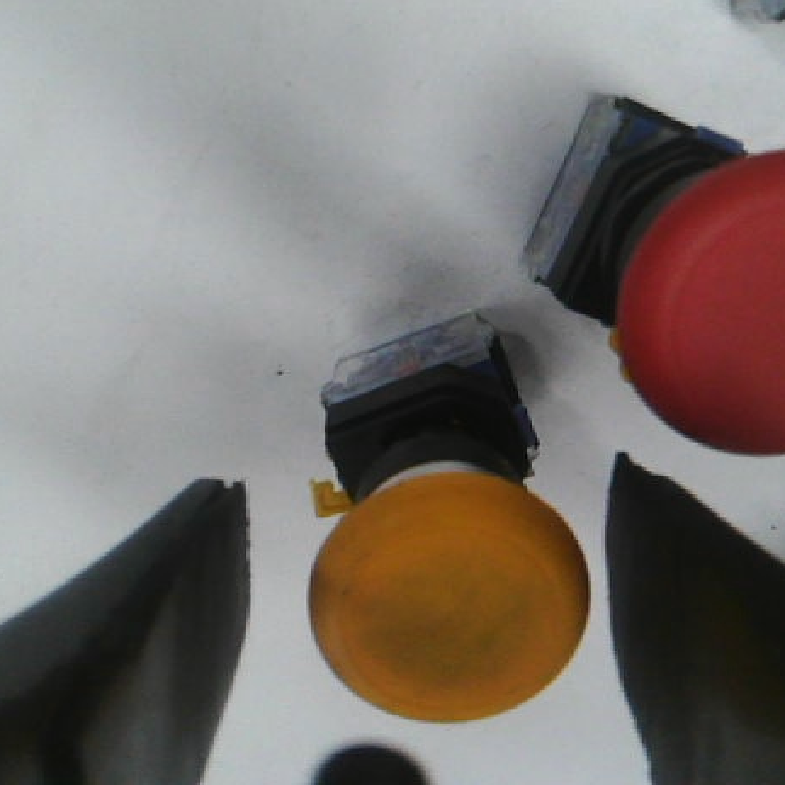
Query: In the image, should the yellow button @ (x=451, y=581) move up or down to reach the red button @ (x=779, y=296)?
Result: up
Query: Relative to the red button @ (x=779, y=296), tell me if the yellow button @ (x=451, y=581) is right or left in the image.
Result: left
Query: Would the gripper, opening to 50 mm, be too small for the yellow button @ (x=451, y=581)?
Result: no
